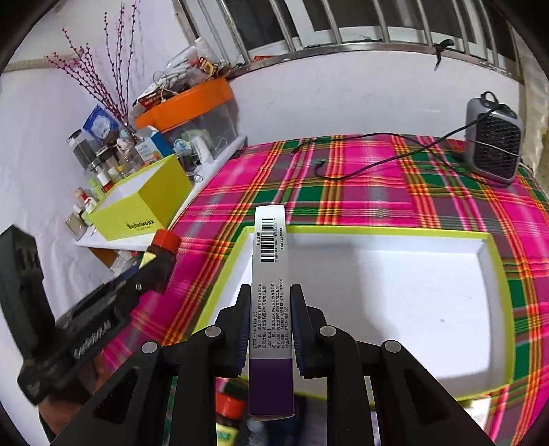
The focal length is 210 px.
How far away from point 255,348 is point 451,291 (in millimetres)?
185

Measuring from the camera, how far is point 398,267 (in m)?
0.184

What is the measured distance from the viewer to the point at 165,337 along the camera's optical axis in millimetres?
213

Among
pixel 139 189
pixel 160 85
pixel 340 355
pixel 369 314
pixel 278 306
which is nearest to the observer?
pixel 340 355

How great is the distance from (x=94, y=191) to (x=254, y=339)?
0.917m

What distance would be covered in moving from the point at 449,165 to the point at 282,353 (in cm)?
38.8

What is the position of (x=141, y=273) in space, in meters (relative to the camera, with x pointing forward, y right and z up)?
(0.142, -0.104, -0.029)

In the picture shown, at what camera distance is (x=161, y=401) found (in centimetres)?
4.8

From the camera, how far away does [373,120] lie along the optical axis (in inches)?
20.10

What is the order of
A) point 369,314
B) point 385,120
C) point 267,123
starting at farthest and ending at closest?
point 267,123 → point 385,120 → point 369,314

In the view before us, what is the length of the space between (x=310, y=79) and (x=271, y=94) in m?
0.131

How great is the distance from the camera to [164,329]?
0.728 ft

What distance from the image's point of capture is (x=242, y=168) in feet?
1.472

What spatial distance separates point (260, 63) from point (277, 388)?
0.711 meters

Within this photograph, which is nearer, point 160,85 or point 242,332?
point 242,332

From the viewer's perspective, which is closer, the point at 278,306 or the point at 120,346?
the point at 278,306

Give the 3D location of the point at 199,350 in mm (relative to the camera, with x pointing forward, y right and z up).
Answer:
(65, -27, -41)

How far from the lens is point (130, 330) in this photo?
23.4 centimetres

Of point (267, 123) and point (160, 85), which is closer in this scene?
point (160, 85)

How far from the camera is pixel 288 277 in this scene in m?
0.120

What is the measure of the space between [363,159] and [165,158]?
1.348ft

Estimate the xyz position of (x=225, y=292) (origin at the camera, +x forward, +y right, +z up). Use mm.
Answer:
(203, -47, -55)

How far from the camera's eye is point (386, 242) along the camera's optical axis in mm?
197
